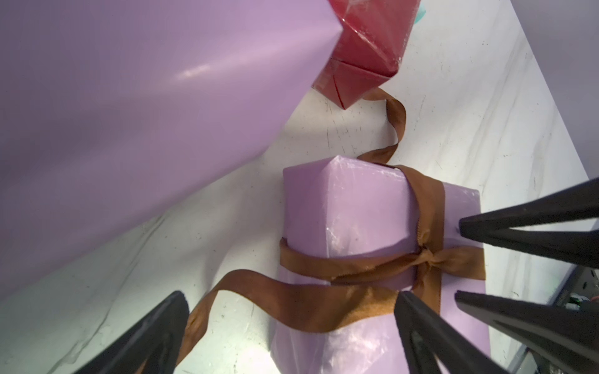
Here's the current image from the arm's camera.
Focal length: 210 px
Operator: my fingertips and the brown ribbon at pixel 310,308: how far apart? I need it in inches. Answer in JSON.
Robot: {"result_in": 0.7}
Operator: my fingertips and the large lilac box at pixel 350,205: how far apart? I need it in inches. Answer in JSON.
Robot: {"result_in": 2.1}
